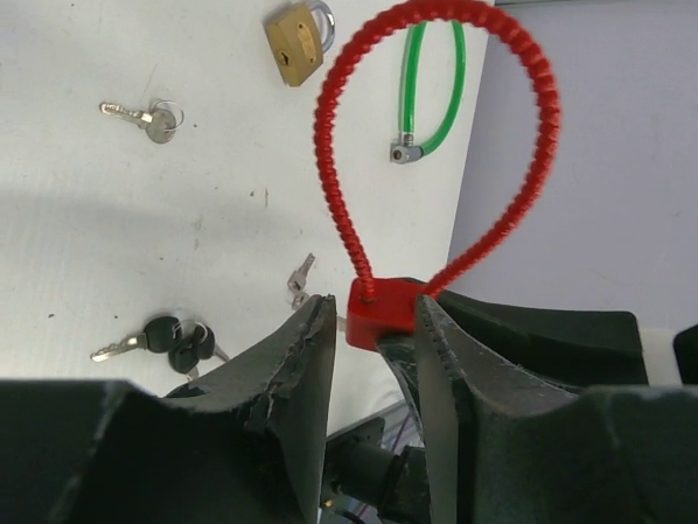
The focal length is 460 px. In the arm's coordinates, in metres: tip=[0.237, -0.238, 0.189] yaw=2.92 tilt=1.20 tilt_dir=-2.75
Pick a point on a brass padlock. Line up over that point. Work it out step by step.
Brass padlock: at (294, 36)
Going straight down, the gripper lands at: (57, 238)
Gap right in the image: about 0.175 m
Gap up in the image: about 0.108 m
Image right, in the arm's axes = (cos(yaw), sin(yaw)) = (cos(2.92), sin(2.92)) = (-0.976, 0.220)
Image up, in the arm's axes = (-sin(yaw), cos(yaw)) = (-0.220, -0.976)
Move = gap right * image right + gap up * image up = 0.175 * (-0.976, 0.220) + 0.108 * (-0.220, -0.976) = (-0.195, -0.067) m
Target = tip + move = (0.237, -0.238) + (-0.195, -0.067) = (0.042, -0.305) m
Length of the move = sqrt((-0.195)^2 + (-0.067)^2) = 0.206 m
Lined up before the move (within 0.02 m)? 0.206 >= 0.02, so no
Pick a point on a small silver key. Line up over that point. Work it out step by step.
Small silver key: at (297, 284)
Going straight down, the gripper lands at: (57, 238)
Gap right in the image: about 0.185 m
Gap up in the image: about -0.092 m
Image right, in the arm's axes = (cos(yaw), sin(yaw)) = (cos(2.92), sin(2.92)) = (-0.976, 0.220)
Image up, in the arm's axes = (-sin(yaw), cos(yaw)) = (-0.220, -0.976)
Move = gap right * image right + gap up * image up = 0.185 * (-0.976, 0.220) + (-0.092) * (-0.220, -0.976) = (-0.160, 0.130) m
Target = tip + move = (0.237, -0.238) + (-0.160, 0.130) = (0.077, -0.108) m
Length of the move = sqrt((-0.160)^2 + 0.130^2) = 0.206 m
Lined up before the move (within 0.02 m)? 0.206 >= 0.02, so no
